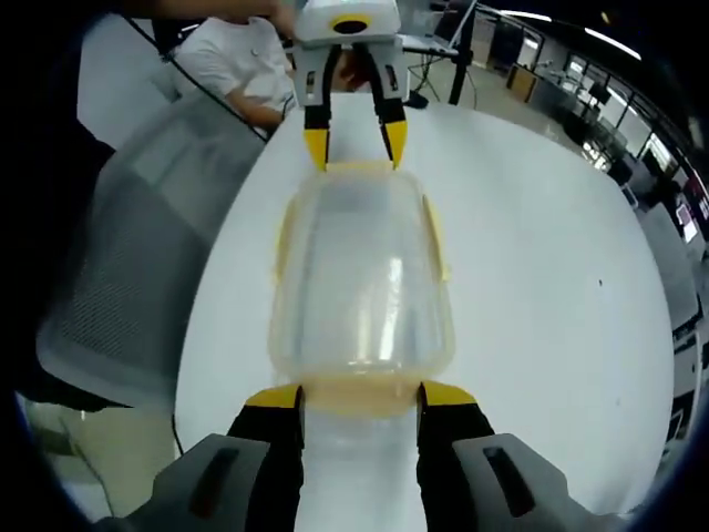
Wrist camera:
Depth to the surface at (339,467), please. 15.3 cm
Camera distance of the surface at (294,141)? 35.3 cm
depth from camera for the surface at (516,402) 17.2 cm
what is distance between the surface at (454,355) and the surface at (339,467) 14.8 cm
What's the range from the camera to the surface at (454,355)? 19.8 cm
